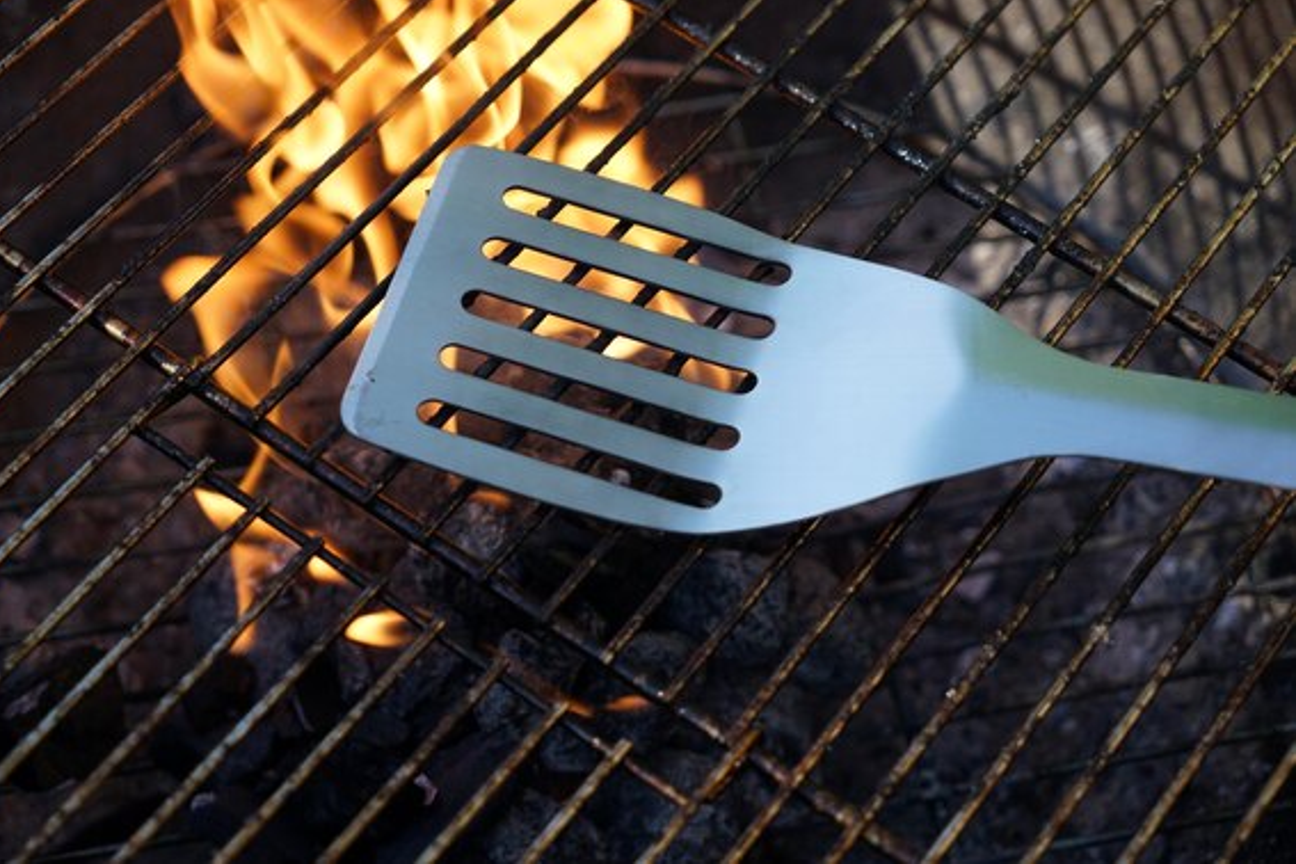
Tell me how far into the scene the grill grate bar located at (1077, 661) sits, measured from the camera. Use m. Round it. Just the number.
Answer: 0.54
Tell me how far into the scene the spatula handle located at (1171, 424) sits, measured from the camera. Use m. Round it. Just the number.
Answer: 0.52
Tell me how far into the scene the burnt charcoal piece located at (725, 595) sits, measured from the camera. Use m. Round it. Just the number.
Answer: 0.65
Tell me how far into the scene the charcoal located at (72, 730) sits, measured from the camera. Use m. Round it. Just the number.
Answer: 0.63
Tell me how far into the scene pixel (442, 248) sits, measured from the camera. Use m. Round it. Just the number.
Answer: 0.56
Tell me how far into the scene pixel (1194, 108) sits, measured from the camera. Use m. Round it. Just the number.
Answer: 0.76
